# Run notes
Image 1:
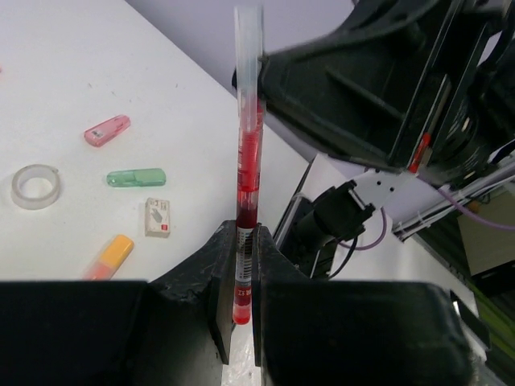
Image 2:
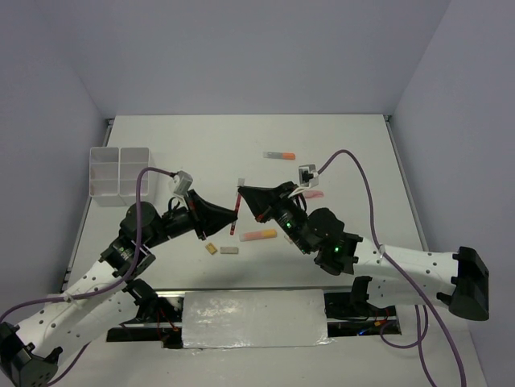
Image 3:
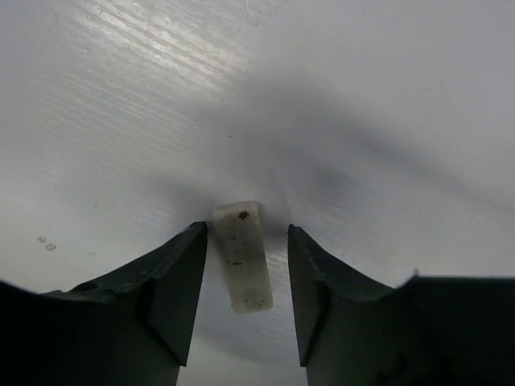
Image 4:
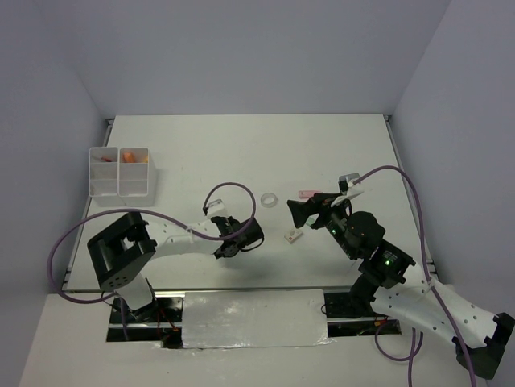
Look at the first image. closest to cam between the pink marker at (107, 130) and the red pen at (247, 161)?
the red pen
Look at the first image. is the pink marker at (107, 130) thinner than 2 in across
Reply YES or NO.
YES
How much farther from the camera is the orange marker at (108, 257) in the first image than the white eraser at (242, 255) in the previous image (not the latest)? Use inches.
8.7 in
